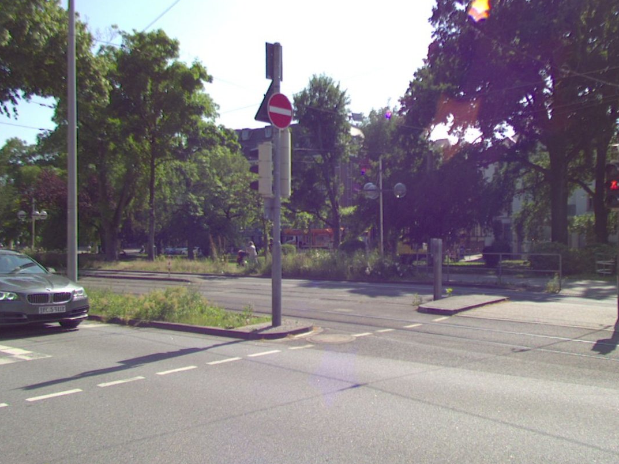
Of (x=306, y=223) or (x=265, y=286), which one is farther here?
(x=306, y=223)

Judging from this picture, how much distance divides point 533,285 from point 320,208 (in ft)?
122

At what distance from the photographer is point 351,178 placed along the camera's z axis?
53.8 meters

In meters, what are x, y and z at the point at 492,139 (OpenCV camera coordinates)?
(13.51, -6.62, 41.84)

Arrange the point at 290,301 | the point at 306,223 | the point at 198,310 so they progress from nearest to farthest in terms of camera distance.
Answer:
the point at 198,310, the point at 290,301, the point at 306,223

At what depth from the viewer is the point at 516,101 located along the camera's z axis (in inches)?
1247

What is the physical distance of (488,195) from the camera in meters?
29.5

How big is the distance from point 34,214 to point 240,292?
124 feet

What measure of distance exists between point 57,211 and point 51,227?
1630 millimetres

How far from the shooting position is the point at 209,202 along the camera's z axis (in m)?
68.5

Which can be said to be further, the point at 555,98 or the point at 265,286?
the point at 555,98

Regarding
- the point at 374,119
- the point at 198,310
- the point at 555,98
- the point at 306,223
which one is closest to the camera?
the point at 198,310

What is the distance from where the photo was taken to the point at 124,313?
11.7 m

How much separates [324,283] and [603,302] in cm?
1001

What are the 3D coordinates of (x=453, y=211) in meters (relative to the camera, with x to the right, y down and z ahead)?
(7.15, -0.97, 28.19)

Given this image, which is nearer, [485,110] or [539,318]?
[539,318]

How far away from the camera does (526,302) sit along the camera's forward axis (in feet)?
42.4

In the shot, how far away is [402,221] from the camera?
28942 millimetres

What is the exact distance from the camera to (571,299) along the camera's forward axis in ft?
46.9

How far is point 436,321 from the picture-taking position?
10.8m

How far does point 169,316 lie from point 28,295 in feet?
7.91

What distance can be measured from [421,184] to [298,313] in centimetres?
1851

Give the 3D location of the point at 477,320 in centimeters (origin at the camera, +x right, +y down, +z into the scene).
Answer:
(315, 160, 1068)
